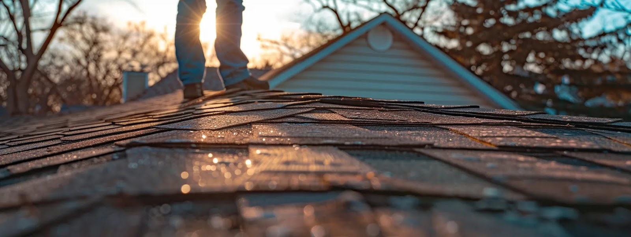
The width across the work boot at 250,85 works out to 0.09 meters.
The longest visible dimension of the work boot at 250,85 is 0.28 meters.
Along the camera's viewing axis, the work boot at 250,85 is 3.52 meters out.
